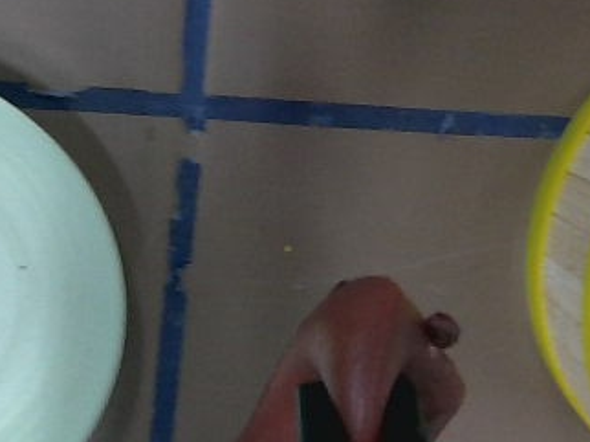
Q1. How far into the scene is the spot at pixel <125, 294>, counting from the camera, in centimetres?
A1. Around 37 centimetres.

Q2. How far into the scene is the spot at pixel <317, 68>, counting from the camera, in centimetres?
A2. Around 35 centimetres.

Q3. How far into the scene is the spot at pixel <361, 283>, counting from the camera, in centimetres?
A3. Around 18 centimetres.

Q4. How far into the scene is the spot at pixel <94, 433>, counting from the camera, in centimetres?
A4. Around 39 centimetres.

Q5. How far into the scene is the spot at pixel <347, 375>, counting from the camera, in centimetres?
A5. Around 15 centimetres.

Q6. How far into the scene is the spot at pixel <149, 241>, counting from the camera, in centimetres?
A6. Around 37 centimetres.

